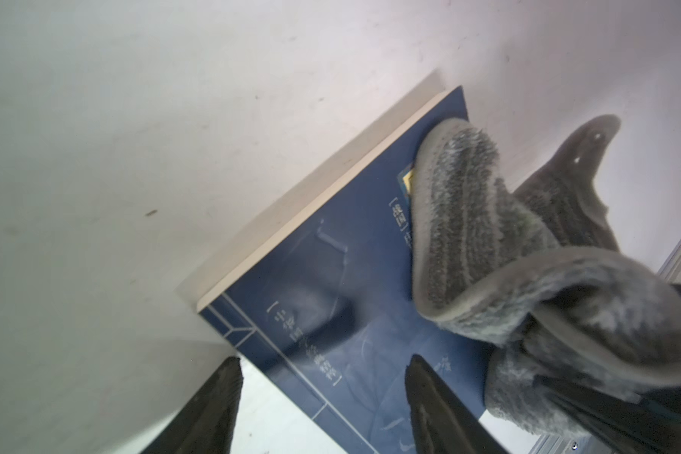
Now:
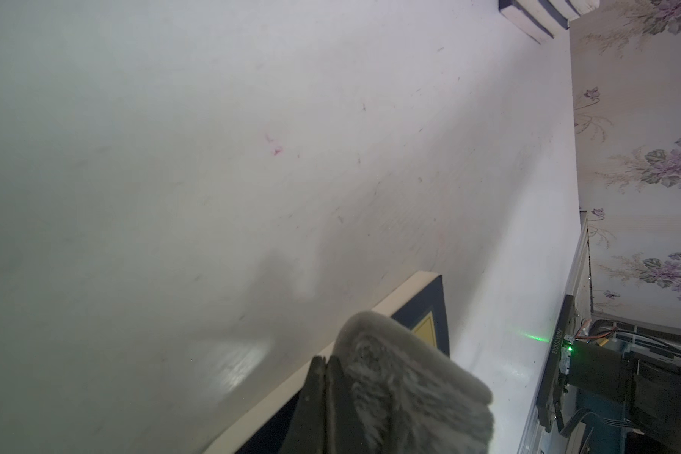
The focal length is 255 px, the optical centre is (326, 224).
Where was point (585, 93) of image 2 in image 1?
out of view
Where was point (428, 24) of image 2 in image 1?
out of view
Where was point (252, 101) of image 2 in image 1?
out of view
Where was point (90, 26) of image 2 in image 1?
out of view
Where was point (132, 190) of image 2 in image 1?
out of view
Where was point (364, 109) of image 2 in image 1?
out of view
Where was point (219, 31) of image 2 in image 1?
out of view
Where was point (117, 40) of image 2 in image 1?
out of view
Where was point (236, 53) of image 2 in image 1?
out of view
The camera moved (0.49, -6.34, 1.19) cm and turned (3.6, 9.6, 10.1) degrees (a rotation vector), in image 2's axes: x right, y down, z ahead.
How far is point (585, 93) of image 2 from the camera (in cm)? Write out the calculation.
In image 1: out of view, so can't triangulate
Depth ≈ 45.7 cm
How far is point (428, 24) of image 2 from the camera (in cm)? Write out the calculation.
In image 1: out of view, so can't triangulate
Depth ≈ 14.5 cm
